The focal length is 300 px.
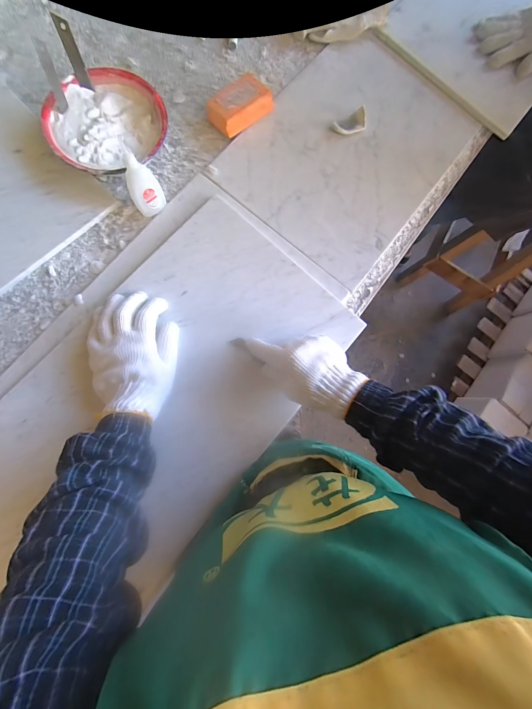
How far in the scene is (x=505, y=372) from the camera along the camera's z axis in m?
1.08

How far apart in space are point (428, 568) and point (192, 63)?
721mm

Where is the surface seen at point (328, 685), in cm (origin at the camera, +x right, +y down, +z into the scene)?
(2.9, 15.6, 13.9)

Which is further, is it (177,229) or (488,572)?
(177,229)

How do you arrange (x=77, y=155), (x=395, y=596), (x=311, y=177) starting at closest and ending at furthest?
(x=395, y=596), (x=77, y=155), (x=311, y=177)

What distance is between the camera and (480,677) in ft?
0.41

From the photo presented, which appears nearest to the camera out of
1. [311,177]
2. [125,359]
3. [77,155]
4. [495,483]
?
[495,483]

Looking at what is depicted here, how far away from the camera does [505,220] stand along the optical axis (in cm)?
78.8

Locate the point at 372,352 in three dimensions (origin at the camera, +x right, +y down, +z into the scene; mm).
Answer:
(474, -7, 1318)

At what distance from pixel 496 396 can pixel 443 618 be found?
1150 millimetres

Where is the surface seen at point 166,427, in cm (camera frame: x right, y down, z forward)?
(-13.5, 9.9, 40.0)

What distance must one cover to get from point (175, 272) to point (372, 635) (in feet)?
1.39

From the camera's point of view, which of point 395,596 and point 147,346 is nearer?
point 395,596

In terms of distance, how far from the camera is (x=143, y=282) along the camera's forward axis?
16.63 inches

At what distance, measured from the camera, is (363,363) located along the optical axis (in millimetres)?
1300

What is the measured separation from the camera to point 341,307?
1.453 feet

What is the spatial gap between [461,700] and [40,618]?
9.59 inches

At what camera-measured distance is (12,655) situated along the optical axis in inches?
6.81

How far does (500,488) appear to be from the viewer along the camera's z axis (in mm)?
247

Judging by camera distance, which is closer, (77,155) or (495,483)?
(495,483)

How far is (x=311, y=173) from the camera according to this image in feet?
1.58

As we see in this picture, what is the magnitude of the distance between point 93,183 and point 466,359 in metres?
1.35

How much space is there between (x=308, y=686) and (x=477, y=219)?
1075 mm
